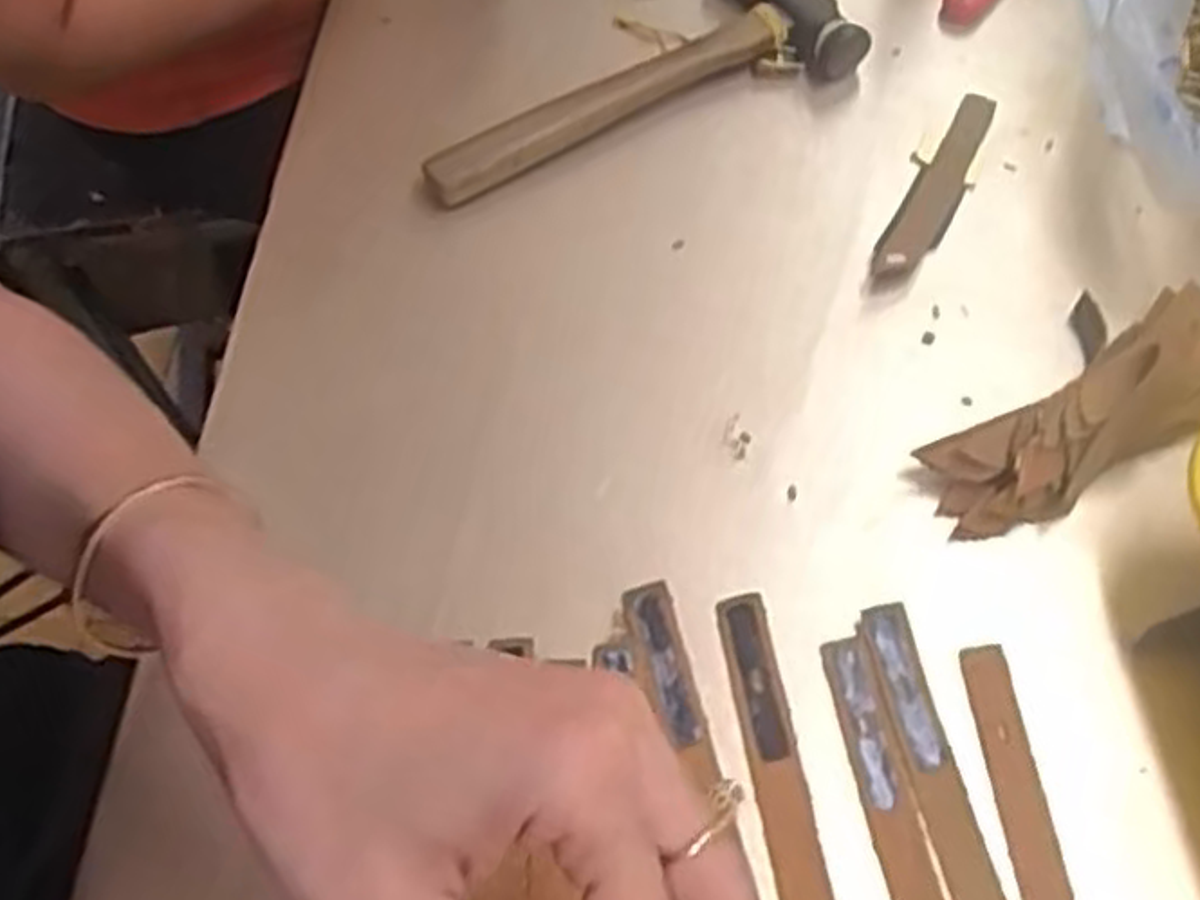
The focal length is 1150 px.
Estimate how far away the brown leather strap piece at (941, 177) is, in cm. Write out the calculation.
Opposite edges: (989, 98), (885, 284)
Physical span ≈ 9.8 cm
Span in pixels = √((989 − 885)² + (284 − 98)²) = 213 px
Depth = focal length × physical span ÷ span in pixels = 1150 × 9.8 ÷ 213 = 52.9 cm
